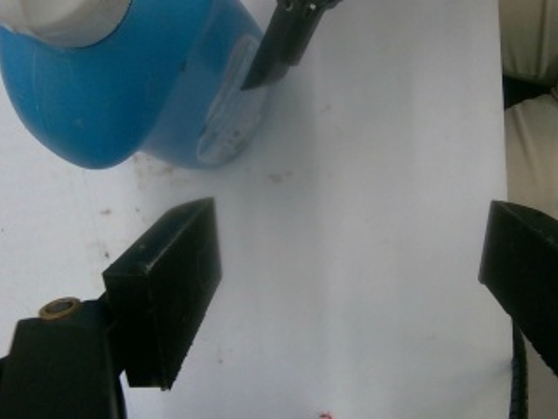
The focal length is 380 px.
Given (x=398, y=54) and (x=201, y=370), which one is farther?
(x=201, y=370)

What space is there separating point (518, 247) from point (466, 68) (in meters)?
0.211

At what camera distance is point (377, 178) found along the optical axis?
0.262 metres

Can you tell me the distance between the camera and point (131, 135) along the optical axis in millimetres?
116

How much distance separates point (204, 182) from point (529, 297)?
228mm

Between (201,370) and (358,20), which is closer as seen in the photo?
(358,20)

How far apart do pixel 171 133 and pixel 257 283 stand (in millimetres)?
159

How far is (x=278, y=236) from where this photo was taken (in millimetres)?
275

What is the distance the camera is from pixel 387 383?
0.280 metres

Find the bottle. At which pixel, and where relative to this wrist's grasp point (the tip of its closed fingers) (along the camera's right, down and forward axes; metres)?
(119,86), offset (-0.062, -0.040, -0.008)

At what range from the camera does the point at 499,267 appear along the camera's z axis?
0.087 meters

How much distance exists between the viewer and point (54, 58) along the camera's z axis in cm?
9.9

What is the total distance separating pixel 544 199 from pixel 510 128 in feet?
0.286

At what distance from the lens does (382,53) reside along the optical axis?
25.2 centimetres

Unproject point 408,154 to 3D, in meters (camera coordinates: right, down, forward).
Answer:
(0.091, -0.039, 0.258)

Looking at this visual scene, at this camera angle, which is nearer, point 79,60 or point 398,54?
point 79,60

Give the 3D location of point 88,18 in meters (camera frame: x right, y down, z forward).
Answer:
(-0.042, -0.042, 0.087)

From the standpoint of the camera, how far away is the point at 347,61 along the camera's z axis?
10.03 inches
